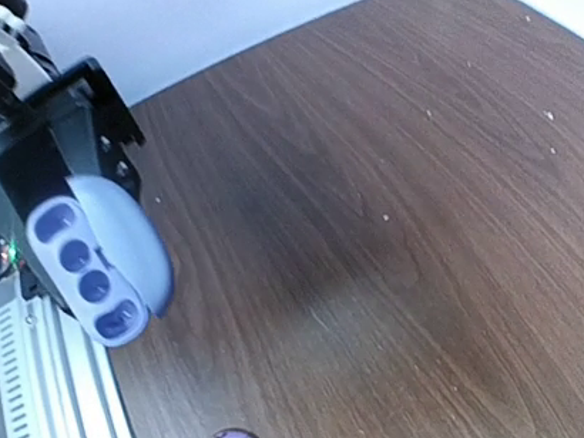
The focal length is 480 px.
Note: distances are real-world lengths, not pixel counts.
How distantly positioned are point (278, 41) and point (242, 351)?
458mm

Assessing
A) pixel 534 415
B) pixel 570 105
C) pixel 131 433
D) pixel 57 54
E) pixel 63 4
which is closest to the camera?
pixel 534 415

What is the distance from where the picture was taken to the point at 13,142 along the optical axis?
0.190 meters

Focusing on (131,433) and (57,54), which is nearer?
(131,433)

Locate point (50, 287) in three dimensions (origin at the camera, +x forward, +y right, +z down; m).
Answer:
(0.177, -0.097, 0.028)

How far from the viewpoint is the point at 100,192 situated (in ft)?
0.527

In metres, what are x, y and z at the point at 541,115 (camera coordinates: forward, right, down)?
(0.490, 0.283, -0.117)

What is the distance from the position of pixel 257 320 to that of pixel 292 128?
0.778ft

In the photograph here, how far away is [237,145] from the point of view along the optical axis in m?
0.547

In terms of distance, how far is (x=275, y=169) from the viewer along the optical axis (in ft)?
1.681

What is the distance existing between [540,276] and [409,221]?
13.1 cm

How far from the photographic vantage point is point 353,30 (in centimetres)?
65.1

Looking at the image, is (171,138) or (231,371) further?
(171,138)

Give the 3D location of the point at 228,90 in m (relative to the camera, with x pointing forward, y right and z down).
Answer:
(0.618, -0.081, -0.170)

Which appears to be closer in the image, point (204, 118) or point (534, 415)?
point (534, 415)

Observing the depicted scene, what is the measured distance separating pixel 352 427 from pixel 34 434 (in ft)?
0.937

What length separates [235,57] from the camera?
66.0 cm

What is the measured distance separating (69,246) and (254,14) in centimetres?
62.6

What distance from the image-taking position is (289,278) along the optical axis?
0.429 meters

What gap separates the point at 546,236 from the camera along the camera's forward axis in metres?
0.402

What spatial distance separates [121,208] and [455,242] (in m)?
0.330

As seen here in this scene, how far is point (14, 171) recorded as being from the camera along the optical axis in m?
0.191

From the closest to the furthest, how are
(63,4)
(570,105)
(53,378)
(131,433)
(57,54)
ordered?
(131,433) → (53,378) → (570,105) → (63,4) → (57,54)
